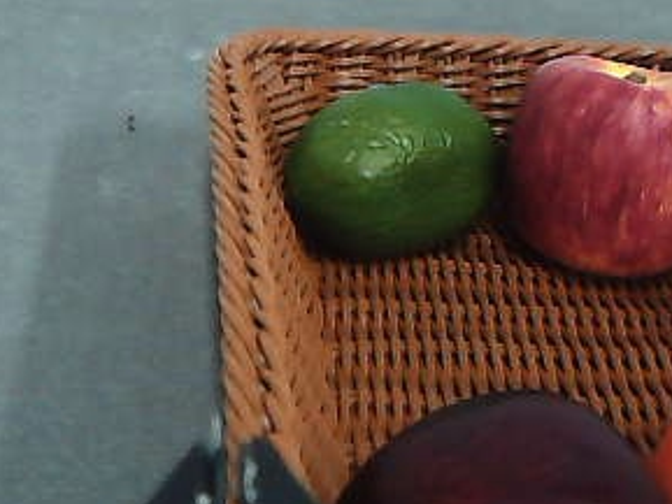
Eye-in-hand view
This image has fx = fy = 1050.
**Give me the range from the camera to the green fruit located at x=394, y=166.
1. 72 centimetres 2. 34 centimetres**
2.

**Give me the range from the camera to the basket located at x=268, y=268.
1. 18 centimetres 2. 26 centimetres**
2.

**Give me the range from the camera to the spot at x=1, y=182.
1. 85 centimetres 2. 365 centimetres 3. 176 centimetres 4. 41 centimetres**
4.

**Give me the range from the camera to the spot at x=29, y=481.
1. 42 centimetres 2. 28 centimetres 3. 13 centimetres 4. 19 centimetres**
2.

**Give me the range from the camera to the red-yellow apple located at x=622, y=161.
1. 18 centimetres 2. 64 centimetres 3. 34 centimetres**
3.

